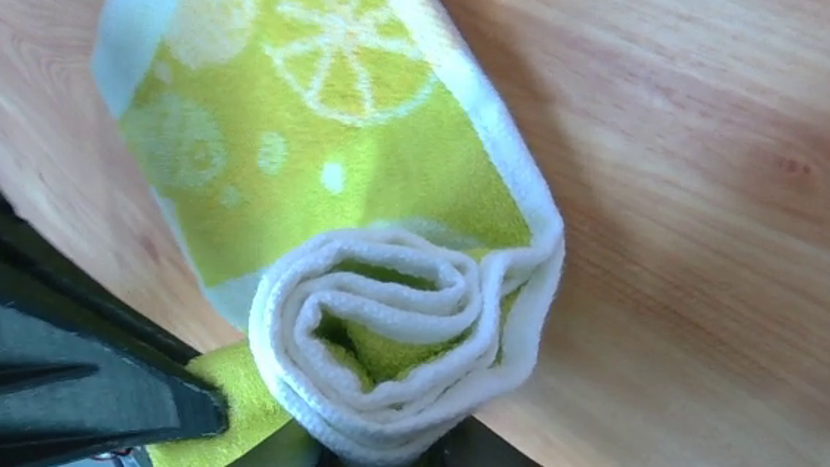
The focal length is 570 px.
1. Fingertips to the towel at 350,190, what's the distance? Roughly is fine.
About 5 centimeters.
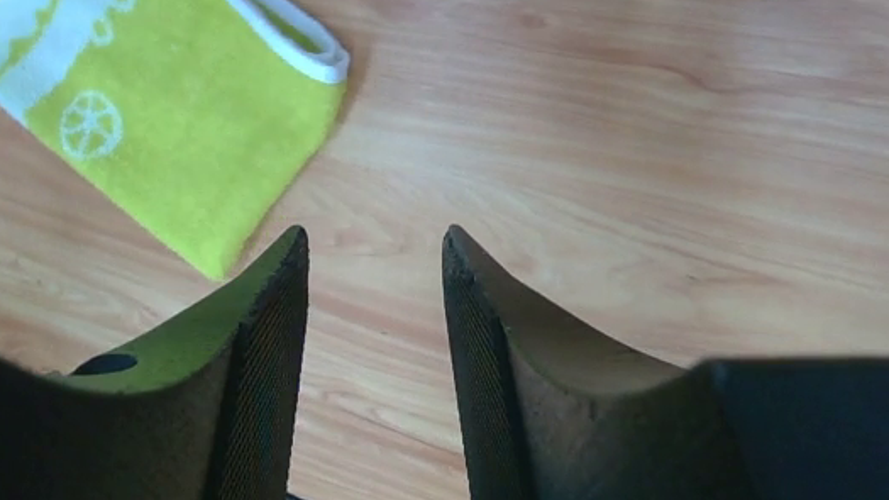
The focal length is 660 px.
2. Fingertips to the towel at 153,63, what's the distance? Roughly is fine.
About 16 centimeters.
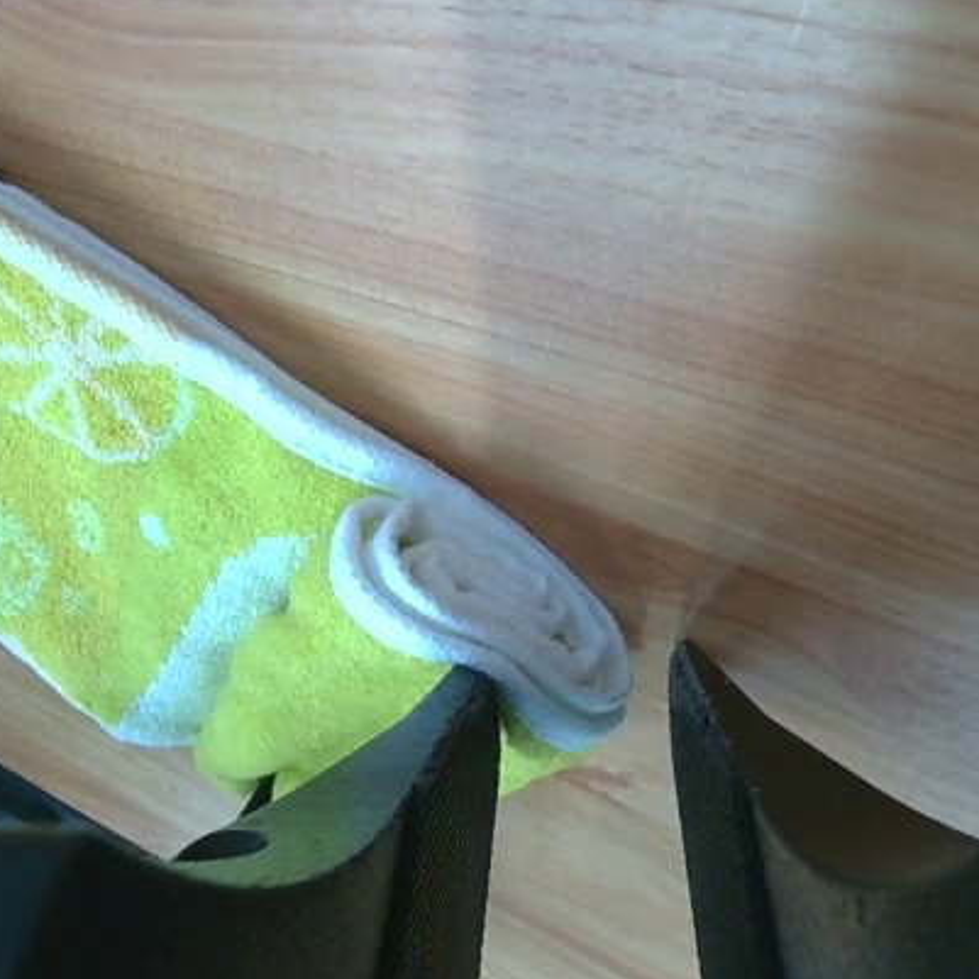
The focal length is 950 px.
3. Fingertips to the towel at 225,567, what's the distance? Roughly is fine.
About 7 centimeters.
